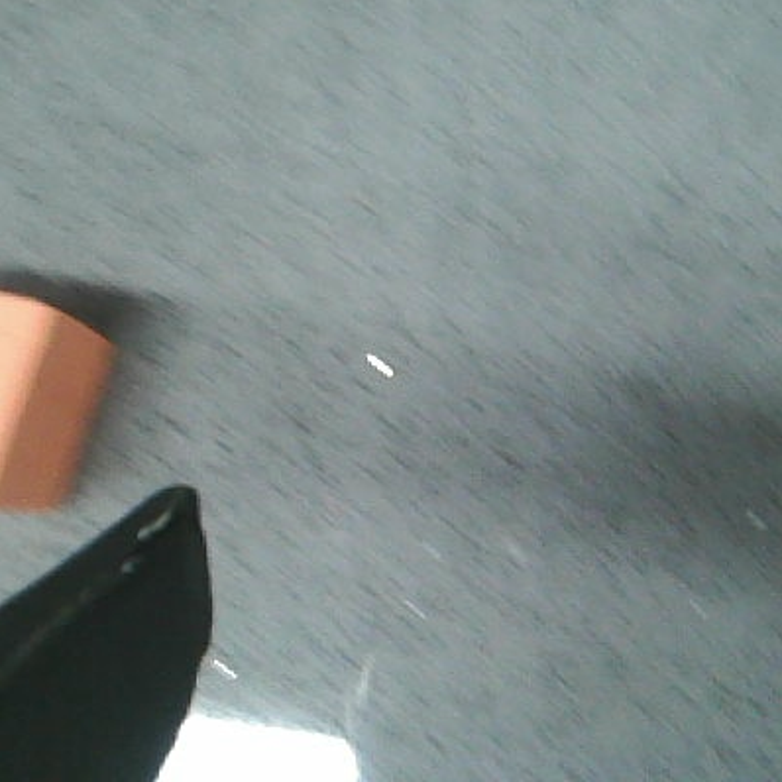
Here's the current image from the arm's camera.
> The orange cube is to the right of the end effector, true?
no
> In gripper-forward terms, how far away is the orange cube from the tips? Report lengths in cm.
Estimated 14.5 centimeters.
